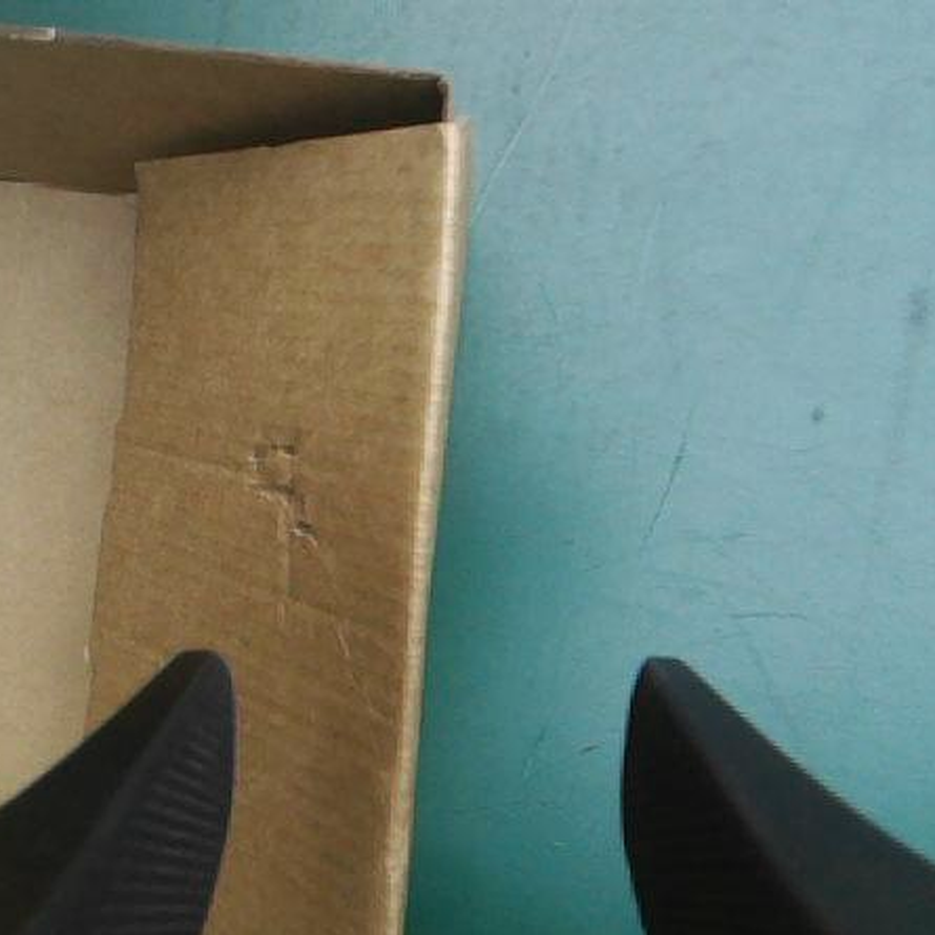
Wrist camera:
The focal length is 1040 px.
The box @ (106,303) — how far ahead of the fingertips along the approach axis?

16.5 cm.

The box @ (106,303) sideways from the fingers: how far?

8.3 cm left.

